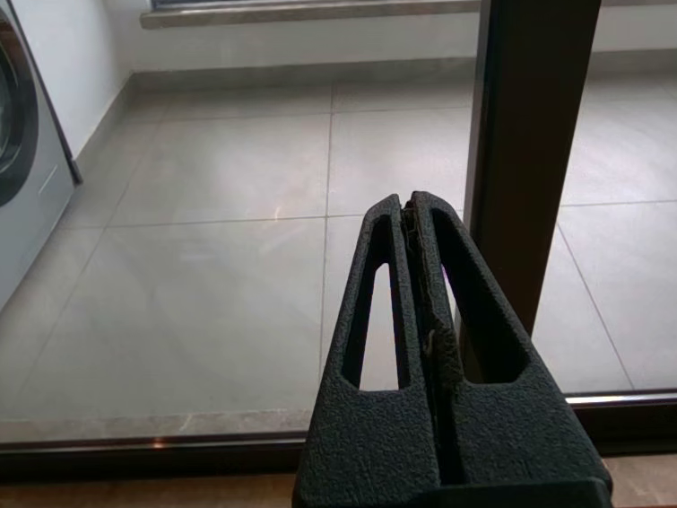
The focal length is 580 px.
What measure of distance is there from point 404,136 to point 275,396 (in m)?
1.001

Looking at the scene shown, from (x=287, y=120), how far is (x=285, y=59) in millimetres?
345

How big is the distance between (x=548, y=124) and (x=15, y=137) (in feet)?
4.031

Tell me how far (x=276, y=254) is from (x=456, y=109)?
34.45 inches

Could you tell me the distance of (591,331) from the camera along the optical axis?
1.234 meters

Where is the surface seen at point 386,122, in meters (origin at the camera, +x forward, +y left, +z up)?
(1.908, -0.160, 0.442)

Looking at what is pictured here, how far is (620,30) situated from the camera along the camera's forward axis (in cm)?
197.3

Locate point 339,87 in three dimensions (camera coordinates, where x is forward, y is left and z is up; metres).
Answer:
(2.089, -0.001, 0.612)

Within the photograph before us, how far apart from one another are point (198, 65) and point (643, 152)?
5.289 feet

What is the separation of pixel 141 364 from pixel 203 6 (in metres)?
1.426

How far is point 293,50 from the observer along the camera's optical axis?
2.130 metres

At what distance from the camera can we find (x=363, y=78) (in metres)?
2.113

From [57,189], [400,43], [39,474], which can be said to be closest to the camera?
[39,474]

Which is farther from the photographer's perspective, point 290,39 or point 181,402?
point 290,39

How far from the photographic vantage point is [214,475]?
38.68 inches

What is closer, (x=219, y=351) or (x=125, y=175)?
(x=219, y=351)

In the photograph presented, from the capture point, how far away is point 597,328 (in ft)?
4.058

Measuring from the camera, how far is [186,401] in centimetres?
118.0

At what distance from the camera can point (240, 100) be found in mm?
2085

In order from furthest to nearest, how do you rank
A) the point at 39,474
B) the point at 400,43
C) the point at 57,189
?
the point at 400,43, the point at 57,189, the point at 39,474

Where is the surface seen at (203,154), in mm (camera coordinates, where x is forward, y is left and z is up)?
(1847, 432, 320)

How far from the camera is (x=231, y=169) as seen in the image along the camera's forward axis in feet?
5.837

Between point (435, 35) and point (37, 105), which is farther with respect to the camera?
point (435, 35)
